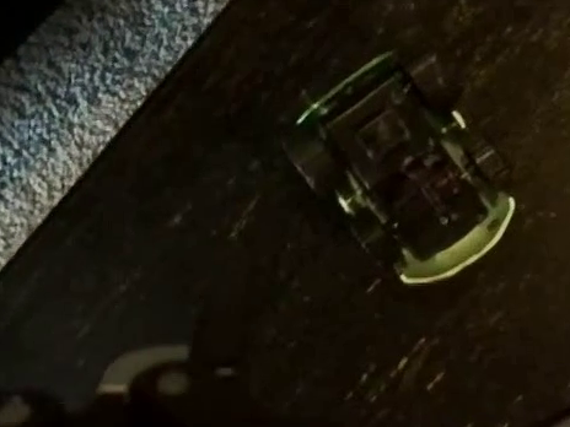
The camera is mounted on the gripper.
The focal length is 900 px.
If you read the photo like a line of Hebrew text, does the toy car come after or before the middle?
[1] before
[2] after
1
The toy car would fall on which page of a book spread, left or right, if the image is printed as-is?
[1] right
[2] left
1
